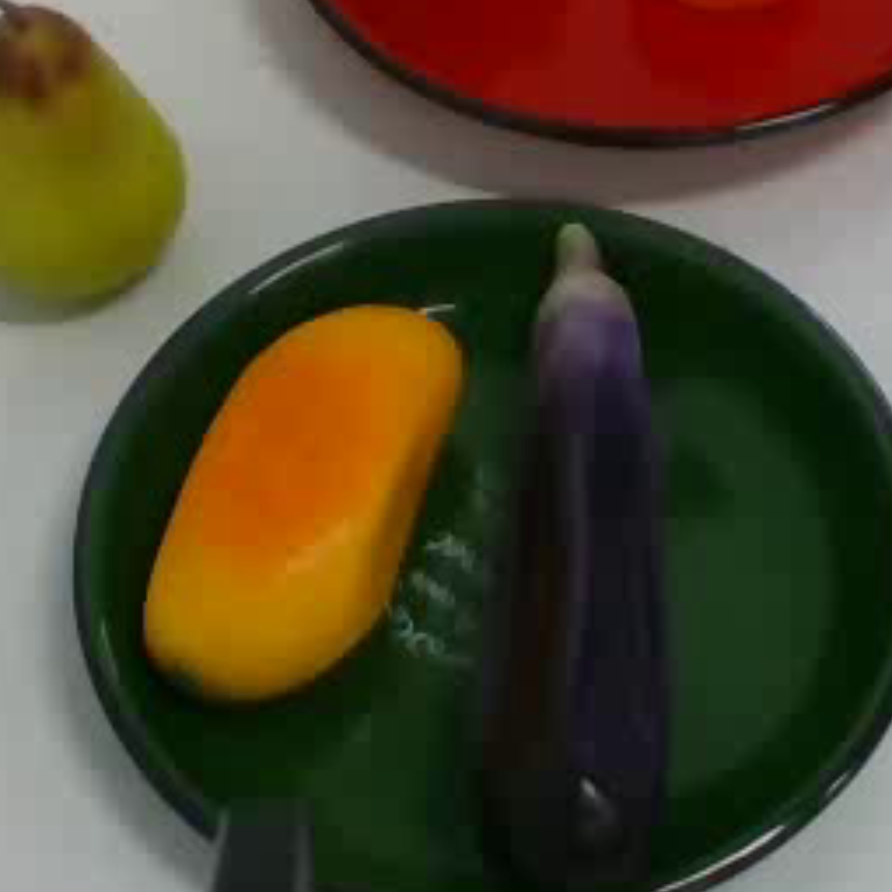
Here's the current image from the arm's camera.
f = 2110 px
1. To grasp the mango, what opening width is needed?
Approximately 0.059m.
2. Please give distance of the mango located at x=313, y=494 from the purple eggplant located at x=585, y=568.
Around 0.072m, point to point.
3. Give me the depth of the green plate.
I'd say 0.575m.
